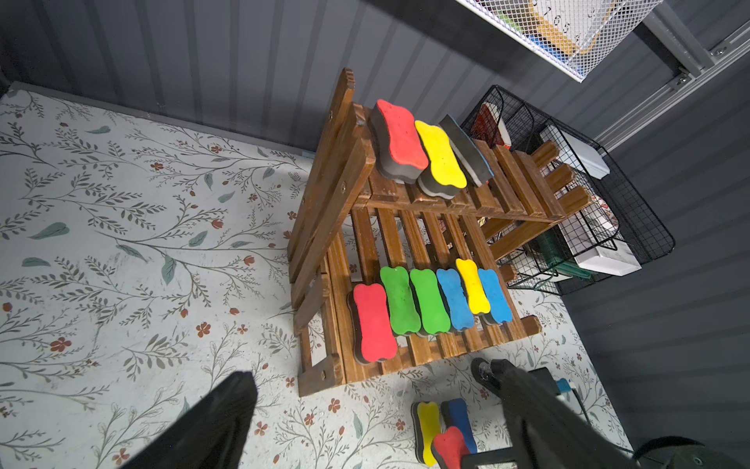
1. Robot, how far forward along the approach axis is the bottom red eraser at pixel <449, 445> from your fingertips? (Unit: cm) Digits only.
10.7
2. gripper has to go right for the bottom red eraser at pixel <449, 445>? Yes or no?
yes
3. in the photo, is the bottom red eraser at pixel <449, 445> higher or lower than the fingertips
lower
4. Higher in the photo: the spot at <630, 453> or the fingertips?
the fingertips
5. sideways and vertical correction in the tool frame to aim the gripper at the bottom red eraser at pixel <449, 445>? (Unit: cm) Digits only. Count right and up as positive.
(8.7, -25.4)
